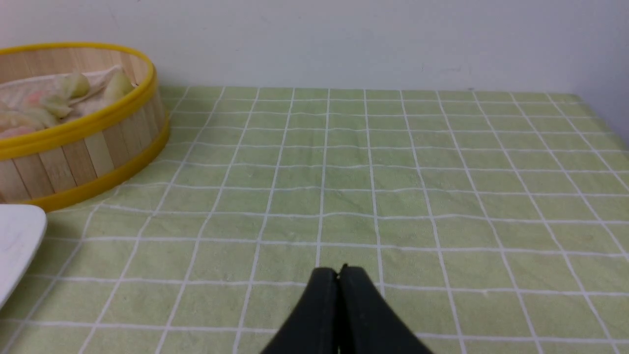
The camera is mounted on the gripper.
Question: Depth-wise, which is further back, the spot at pixel column 443, row 297 or the spot at pixel column 592, row 57? Use a full sentence.
Answer: Of the spot at pixel column 443, row 297 and the spot at pixel column 592, row 57, the camera is farther from the spot at pixel column 592, row 57.

Question: The spot at pixel column 300, row 77 — depth? Use a full sentence.
Answer: The depth at the spot at pixel column 300, row 77 is 24.1 inches.

Question: What distance separates the spot at pixel column 538, row 274 from the spot at pixel column 300, row 77? Use a full sentence.
Answer: From the spot at pixel column 538, row 274 to the spot at pixel column 300, row 77 it is 15.9 inches.

Question: Give me the range from the camera to the spot at pixel column 472, row 313. Use a full sentence.
Answer: The spot at pixel column 472, row 313 sits 11.7 inches from the camera.

Question: Using depth, how far is the spot at pixel column 443, row 297 from the spot at pixel column 394, row 286? Use a full sentence.
Answer: distance from the spot at pixel column 443, row 297 to the spot at pixel column 394, row 286 is roughly 1.3 inches

